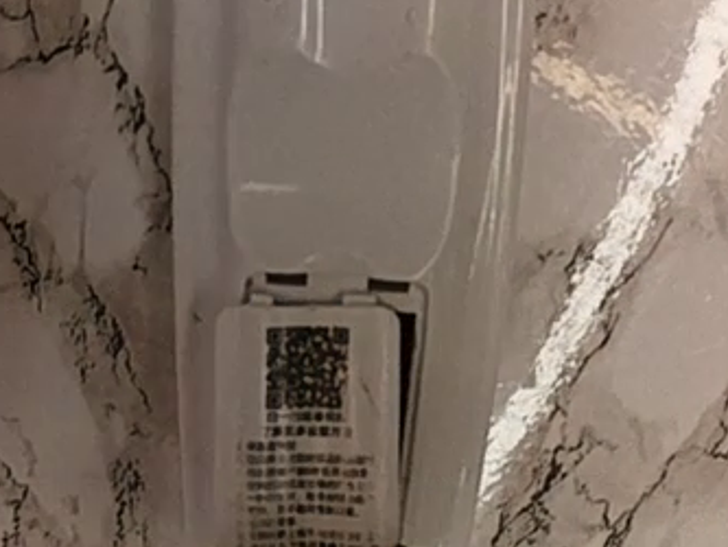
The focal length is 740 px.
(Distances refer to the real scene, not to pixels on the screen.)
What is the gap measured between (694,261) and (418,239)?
53 millimetres

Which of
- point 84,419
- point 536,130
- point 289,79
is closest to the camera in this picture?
point 289,79

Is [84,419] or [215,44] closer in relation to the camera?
[215,44]

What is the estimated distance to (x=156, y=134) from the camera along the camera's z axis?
0.369 feet

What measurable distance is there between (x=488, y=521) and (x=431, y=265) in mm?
64

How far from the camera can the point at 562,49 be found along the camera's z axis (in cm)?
10.5

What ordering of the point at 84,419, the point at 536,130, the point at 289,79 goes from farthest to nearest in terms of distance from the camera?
the point at 84,419, the point at 536,130, the point at 289,79

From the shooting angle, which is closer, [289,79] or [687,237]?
[289,79]

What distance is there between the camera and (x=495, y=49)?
3.41 inches

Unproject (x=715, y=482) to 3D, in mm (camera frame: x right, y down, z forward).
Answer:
(69, 42, 131)

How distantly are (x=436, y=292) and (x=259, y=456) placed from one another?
0.031 meters

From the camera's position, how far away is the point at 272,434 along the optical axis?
3.64 inches

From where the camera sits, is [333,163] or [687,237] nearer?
[333,163]

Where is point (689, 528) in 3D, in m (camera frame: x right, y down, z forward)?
(0.066, 0.052, 0.134)

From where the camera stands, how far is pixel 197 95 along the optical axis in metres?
0.094

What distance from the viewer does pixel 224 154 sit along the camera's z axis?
9.3cm

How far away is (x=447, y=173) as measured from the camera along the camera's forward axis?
0.091 metres

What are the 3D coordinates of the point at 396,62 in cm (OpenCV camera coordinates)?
(0.4, -2.5, 8.7)

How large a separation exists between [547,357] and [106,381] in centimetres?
7.8

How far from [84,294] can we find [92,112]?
0.032 m

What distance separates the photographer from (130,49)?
108 millimetres

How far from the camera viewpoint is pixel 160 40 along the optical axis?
10.7 centimetres

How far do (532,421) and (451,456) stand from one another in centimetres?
1.8
